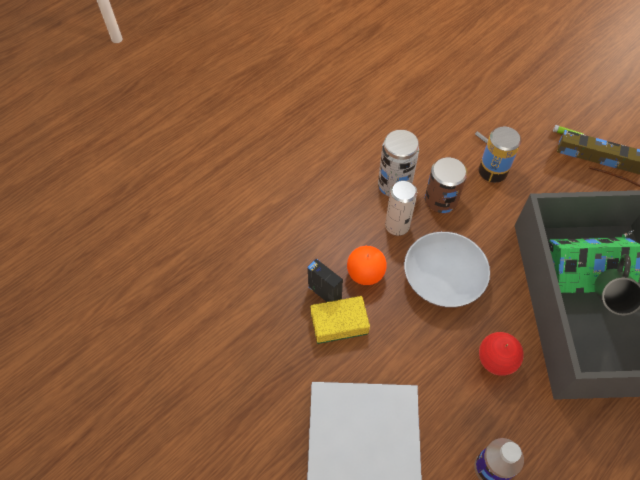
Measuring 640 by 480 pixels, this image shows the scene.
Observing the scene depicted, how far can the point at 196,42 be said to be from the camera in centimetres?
163.7

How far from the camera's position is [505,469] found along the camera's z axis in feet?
3.22

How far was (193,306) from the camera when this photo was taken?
4.089 feet

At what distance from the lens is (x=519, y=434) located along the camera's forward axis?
3.653 ft

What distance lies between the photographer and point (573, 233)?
1324 millimetres

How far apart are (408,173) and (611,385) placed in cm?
55.6

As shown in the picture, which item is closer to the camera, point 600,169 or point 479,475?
point 479,475

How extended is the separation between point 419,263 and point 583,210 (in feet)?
1.16

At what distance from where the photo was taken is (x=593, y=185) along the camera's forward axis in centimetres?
139.2

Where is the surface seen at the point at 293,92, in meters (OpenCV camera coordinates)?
(-0.066, -0.368, 1.543)

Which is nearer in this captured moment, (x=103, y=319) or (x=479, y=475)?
(x=479, y=475)

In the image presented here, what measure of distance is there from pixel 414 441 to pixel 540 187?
650mm

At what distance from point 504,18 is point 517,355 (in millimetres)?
992

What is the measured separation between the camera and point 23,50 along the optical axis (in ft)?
5.33

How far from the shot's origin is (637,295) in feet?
3.73

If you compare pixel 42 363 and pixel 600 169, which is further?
pixel 600 169

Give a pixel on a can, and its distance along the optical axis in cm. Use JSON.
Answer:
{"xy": [400, 207], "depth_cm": 123.2}

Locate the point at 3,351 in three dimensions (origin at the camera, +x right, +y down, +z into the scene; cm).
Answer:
(-61.4, 21.6, 120.0)
